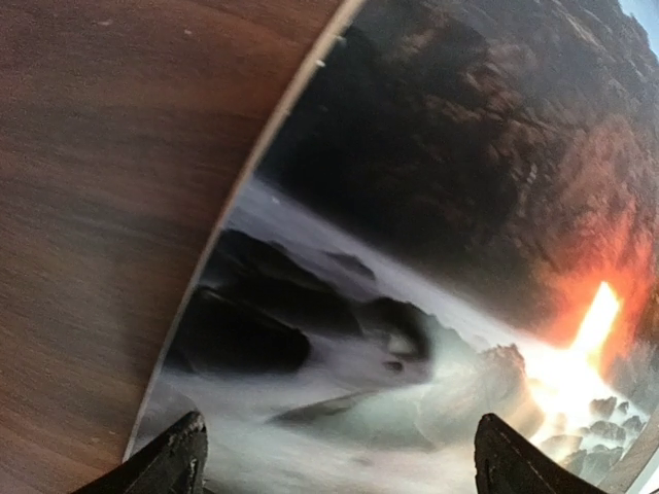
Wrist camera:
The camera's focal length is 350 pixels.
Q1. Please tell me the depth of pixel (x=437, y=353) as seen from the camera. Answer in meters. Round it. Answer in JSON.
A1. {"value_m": 0.11}

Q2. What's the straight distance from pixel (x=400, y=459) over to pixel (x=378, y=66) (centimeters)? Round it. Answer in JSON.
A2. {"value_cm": 13}

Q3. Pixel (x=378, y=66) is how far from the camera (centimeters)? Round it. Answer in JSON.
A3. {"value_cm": 8}

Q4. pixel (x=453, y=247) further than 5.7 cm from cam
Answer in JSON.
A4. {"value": true}

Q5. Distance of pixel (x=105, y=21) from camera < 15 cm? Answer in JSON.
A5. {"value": true}

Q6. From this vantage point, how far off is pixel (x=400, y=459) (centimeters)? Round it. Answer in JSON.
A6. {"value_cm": 11}

